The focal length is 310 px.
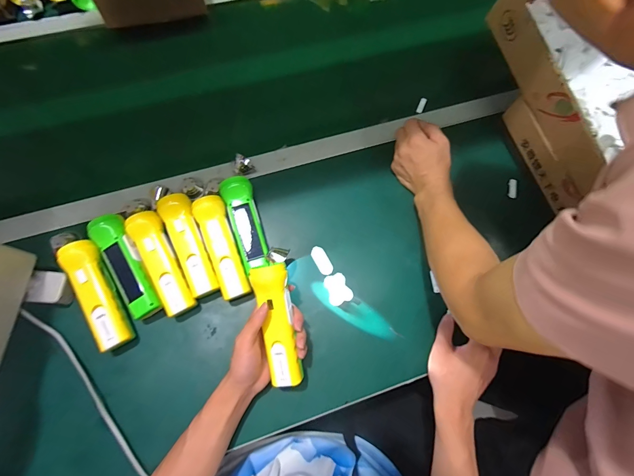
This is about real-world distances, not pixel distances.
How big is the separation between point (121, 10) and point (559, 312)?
0.864m

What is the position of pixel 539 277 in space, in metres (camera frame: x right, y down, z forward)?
(0.161, 0.028, 0.226)

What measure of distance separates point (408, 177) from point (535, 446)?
43.4cm

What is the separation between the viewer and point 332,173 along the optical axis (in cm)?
58.2

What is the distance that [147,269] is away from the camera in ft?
1.505

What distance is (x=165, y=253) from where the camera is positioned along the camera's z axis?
46.9 centimetres

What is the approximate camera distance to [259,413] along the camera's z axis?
0.444 metres

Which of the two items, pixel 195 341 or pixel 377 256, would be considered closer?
pixel 195 341

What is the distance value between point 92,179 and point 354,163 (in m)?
0.634

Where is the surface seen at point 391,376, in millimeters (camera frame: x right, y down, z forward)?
(111, 207, 469)

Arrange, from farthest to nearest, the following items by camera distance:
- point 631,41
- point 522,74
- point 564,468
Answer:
point 522,74 > point 564,468 > point 631,41

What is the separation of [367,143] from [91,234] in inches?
19.30

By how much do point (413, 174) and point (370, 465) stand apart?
48.1 cm

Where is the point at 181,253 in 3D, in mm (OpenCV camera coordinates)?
(-206, 24, 475)

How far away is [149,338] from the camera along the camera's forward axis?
1.540 ft

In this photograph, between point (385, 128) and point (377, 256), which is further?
point (385, 128)

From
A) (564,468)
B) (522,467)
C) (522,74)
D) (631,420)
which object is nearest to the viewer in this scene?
(631,420)

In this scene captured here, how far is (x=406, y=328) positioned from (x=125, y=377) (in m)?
0.424

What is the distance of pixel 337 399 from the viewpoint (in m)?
0.460

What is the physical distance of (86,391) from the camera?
17.59 inches

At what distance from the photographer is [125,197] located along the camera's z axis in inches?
20.98

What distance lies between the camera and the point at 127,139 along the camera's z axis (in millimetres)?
764

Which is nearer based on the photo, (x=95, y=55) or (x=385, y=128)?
(x=385, y=128)
